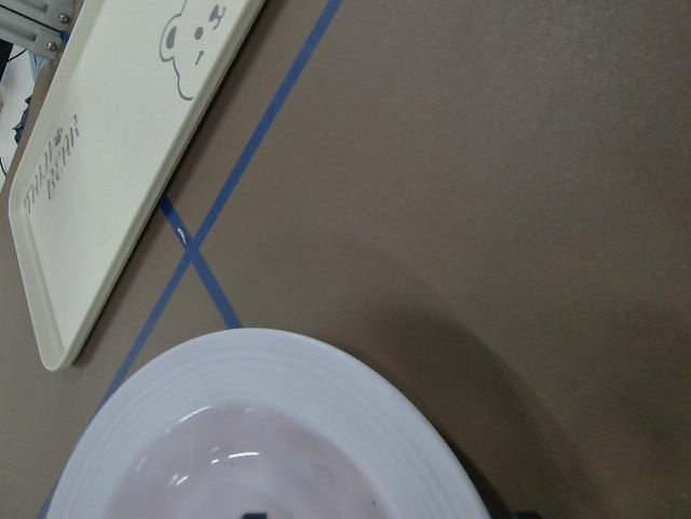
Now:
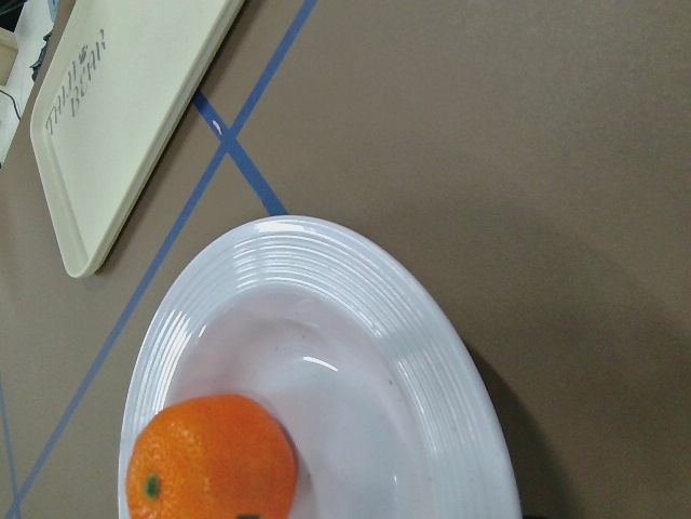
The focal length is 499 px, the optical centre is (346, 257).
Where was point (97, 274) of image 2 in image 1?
[74, 365]
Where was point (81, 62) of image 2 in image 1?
[56, 144]
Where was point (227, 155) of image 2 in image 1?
[191, 265]
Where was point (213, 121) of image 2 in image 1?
[178, 228]
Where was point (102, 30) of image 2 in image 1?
[75, 116]
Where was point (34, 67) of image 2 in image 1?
[16, 129]
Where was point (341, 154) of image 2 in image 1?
[296, 281]
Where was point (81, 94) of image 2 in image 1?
[56, 178]
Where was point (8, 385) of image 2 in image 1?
out of view
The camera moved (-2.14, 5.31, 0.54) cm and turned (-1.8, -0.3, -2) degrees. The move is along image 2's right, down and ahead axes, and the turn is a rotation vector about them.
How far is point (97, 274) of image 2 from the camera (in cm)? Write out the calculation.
Same point in image 1: (74, 365)
Lens distortion: small
Corrected for the turn = (74, 365) rotated by (1.8, 0.3, 2) degrees = (76, 339)
Disparity in y = 339 - 274 = 65 px
Pixels from centre = 339 - 257 = 82 px
Depth = (focal length * move down - pixels from centre * move ahead) / disparity = (499 * 5.31 - 82 * 0.54) / 65 = (2649.69 - 44.28) / 65 = 2605.41 / 65 = 40.1 cm
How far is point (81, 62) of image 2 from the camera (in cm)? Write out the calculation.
Same point in image 1: (56, 144)
Lens distortion: small
Corrected for the turn = (56, 144) rotated by (1.8, 0.3, 2) degrees = (62, 118)
Disparity in y = 118 - 62 = 56 px
Pixels from centre = 118 - 257 = -139 px
Depth = (focal length * move down - pixels from centre * move ahead) / disparity = (499 * 5.31 - (-139) * 0.54) / 56 = (2649.69 - (-75.06)) / 56 = 2724.75 / 56 = 48.7 cm
